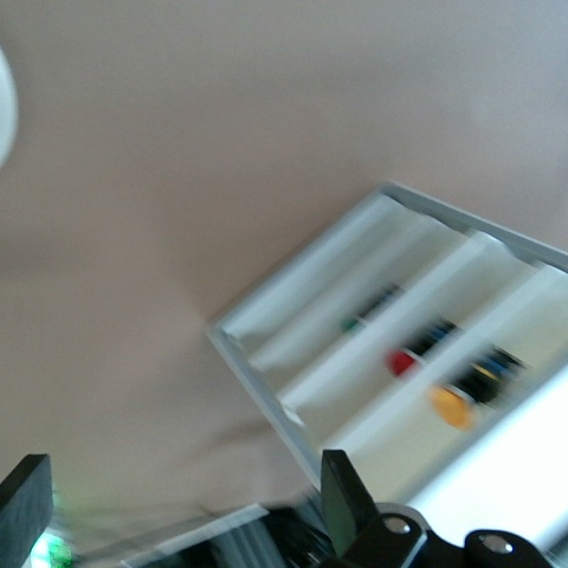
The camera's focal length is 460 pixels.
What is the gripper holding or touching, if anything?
The gripper doesn't appear to be holding anything.
how much to nudge the hand left or right for the spot at <497, 343>
(in mm) Number only. Positive means left.
-258
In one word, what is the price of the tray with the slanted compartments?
Unknown
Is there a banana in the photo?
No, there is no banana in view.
